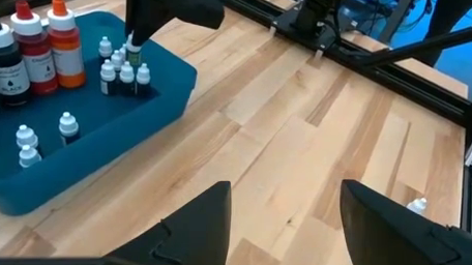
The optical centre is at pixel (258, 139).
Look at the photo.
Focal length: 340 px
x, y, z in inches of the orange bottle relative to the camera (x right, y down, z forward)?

(-8.9, -5.0, 15.2)

